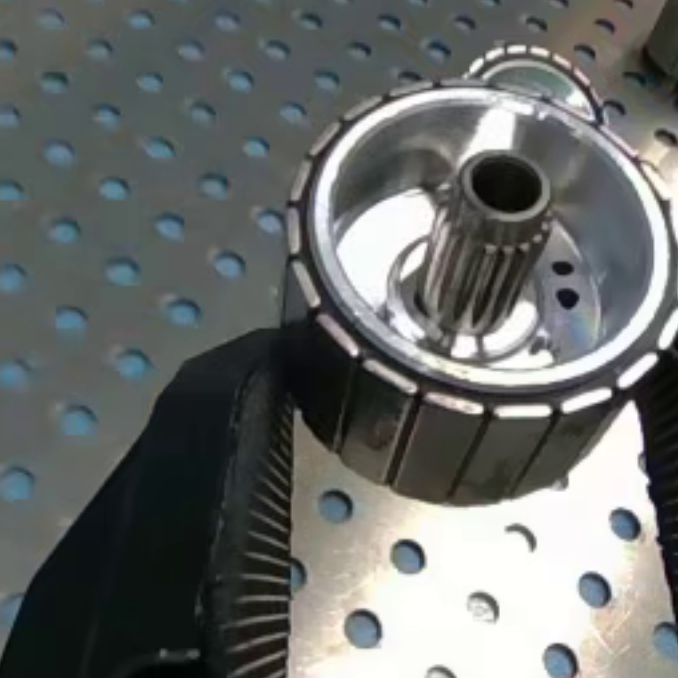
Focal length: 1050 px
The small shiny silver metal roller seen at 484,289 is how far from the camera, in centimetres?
It's about 9.2 centimetres away.
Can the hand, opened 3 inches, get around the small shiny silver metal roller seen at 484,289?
yes
